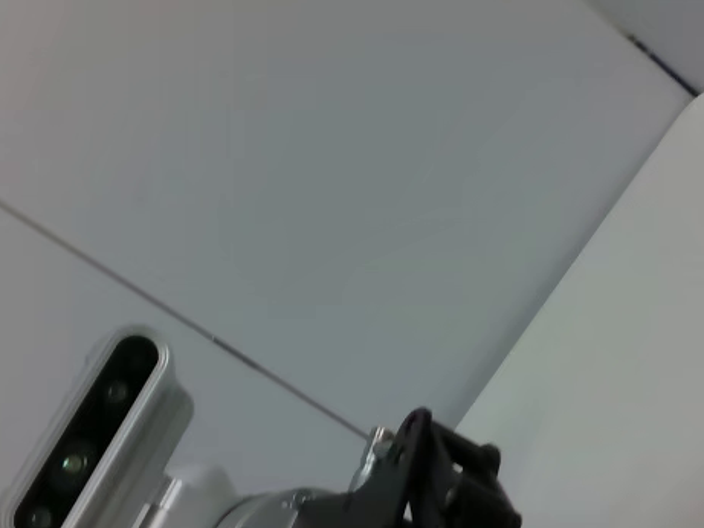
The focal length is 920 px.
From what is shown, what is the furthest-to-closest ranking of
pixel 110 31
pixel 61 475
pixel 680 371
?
pixel 110 31, pixel 680 371, pixel 61 475

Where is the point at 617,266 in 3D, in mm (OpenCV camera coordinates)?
(205, 2, 711)

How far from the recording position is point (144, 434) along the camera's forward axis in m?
0.32

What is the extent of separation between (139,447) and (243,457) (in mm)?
446

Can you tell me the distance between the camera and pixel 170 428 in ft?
1.09

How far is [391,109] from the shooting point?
0.75 m

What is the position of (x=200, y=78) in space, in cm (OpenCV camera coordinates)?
(-11.5, -14.1, 71.4)

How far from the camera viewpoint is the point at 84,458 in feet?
1.04

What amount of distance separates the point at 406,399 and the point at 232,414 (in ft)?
0.48

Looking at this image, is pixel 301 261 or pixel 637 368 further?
pixel 301 261

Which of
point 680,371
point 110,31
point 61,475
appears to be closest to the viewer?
point 61,475

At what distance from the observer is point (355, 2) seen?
732 mm

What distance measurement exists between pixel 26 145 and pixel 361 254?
267 millimetres

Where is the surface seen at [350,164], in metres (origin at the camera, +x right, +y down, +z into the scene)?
(-0.001, -0.081, 0.748)

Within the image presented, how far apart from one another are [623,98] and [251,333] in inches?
14.74

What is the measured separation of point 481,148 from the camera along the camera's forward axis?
2.531 feet

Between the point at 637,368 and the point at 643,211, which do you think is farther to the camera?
the point at 643,211

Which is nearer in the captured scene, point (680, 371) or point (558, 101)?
point (680, 371)

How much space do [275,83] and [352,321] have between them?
0.20m

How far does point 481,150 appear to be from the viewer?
2.532 feet

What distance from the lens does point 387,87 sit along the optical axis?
74.7 cm

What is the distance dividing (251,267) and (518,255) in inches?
9.03

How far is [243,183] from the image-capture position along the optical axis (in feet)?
2.40
